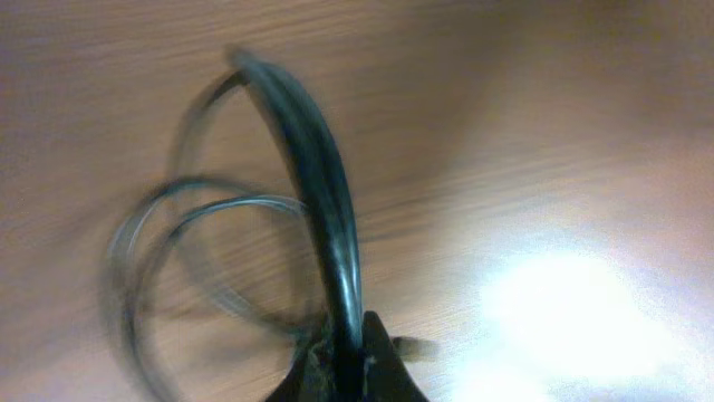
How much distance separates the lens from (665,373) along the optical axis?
13.96 inches

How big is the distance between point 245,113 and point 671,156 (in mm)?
413

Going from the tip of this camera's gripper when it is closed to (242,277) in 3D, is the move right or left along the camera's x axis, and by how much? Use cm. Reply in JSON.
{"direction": "left", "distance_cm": 8.3}

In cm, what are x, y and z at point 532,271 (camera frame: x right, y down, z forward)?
(15.6, 6.2, 32.1)

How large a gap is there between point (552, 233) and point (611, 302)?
3.69 inches

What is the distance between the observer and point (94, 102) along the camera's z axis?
0.243 metres

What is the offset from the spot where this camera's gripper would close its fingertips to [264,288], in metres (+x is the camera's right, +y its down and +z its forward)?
(-0.067, 0.030, 0.171)

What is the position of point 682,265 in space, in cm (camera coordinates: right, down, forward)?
(32.9, 6.4, 36.3)

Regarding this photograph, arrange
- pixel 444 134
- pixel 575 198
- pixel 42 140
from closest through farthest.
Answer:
pixel 42 140
pixel 444 134
pixel 575 198

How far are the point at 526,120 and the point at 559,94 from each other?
0.046 m

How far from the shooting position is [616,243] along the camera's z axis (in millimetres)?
344

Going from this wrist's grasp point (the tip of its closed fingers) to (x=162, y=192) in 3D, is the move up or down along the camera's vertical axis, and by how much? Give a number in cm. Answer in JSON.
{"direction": "up", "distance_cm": 4.0}

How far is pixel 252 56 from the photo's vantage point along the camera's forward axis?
26.9 cm

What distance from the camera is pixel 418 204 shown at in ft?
0.976

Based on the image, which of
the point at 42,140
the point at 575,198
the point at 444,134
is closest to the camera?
the point at 42,140

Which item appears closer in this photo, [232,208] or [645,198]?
[232,208]

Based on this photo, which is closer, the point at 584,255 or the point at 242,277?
the point at 242,277

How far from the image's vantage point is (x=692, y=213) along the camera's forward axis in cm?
36.9

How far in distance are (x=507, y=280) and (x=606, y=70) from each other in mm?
228

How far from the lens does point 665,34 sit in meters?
0.367

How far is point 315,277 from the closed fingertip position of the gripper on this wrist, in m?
0.184

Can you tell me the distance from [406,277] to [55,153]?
0.863 ft

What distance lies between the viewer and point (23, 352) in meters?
0.230

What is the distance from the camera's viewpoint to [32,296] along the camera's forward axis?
9.11 inches

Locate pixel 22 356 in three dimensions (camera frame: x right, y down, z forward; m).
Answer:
(-0.214, 0.099, 0.229)

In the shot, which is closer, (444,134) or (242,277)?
(242,277)
